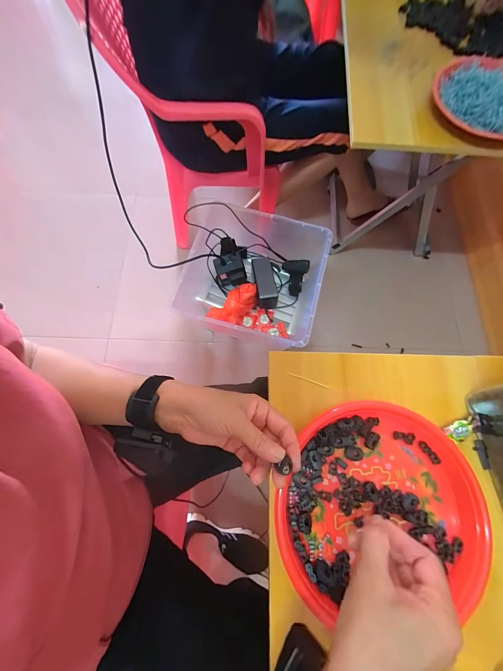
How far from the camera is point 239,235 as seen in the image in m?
0.709

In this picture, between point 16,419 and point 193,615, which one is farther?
point 193,615

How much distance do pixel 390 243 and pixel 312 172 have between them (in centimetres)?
66.1

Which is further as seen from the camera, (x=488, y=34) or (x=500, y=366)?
(x=488, y=34)

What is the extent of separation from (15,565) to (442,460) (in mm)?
437

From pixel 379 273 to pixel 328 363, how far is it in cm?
90.8

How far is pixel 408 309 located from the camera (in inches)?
46.30

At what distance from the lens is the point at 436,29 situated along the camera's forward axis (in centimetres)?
58.0

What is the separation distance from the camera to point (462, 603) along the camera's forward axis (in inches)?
11.33

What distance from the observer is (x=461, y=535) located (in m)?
0.320

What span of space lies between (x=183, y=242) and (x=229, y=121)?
0.504 m

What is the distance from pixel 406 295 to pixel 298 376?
100.3cm

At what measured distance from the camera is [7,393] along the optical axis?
0.694 feet

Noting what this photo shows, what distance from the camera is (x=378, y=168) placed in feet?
3.595

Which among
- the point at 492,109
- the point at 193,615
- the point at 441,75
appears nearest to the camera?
the point at 193,615

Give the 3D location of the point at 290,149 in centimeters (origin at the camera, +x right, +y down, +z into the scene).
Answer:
(10.1, -48.4, 70.3)

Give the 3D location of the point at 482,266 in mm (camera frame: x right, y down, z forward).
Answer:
(842, -252, 984)

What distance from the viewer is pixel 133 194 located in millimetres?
925

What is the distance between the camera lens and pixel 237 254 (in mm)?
672

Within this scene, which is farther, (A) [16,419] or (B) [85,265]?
(B) [85,265]

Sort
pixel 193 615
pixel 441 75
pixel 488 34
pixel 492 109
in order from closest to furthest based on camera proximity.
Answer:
pixel 193 615 → pixel 492 109 → pixel 441 75 → pixel 488 34

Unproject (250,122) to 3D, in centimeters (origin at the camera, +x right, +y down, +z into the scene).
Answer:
(-0.2, -42.9, 54.5)

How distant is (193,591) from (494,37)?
1192mm
